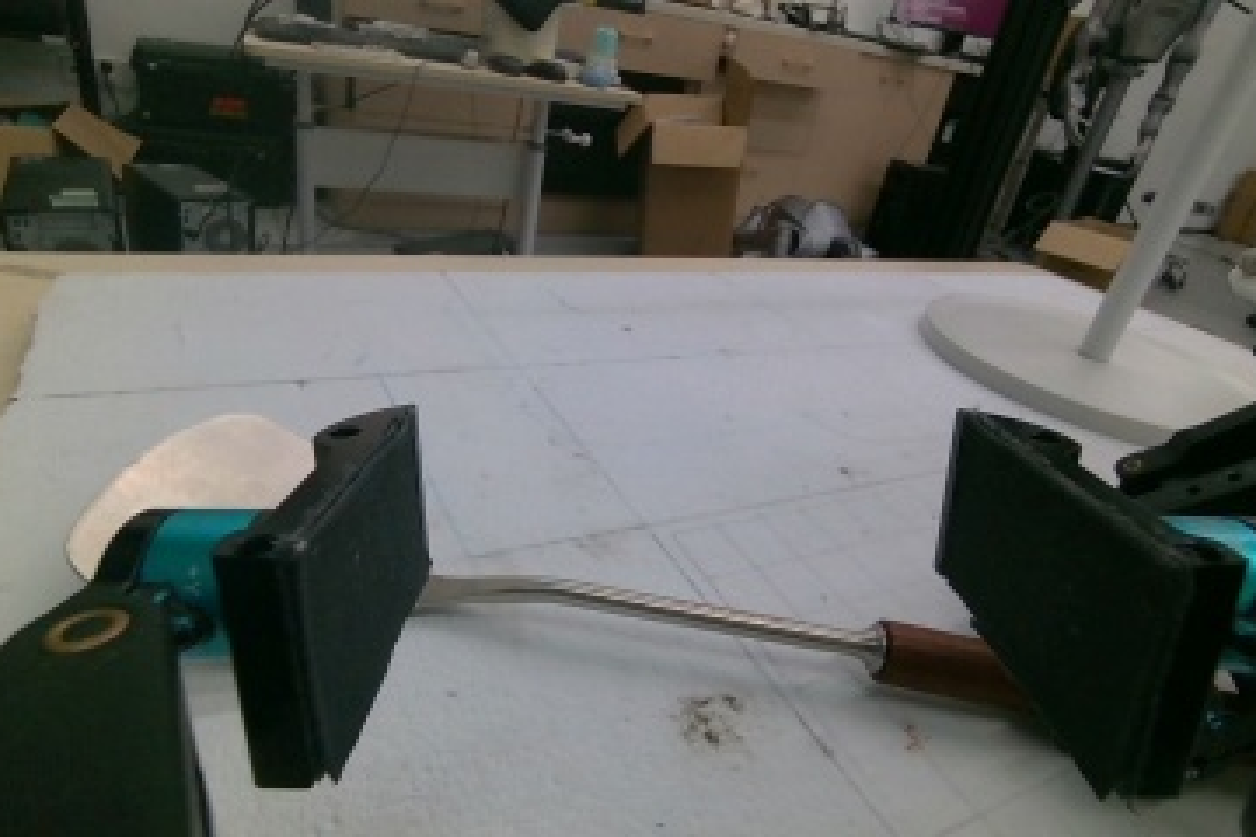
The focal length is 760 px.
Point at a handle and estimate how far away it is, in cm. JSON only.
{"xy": [940, 664], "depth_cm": 20.3}
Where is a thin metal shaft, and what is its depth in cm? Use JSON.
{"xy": [490, 587], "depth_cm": 21.3}
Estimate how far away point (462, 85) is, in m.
1.51
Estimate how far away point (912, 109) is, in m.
3.30
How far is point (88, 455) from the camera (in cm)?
24.5
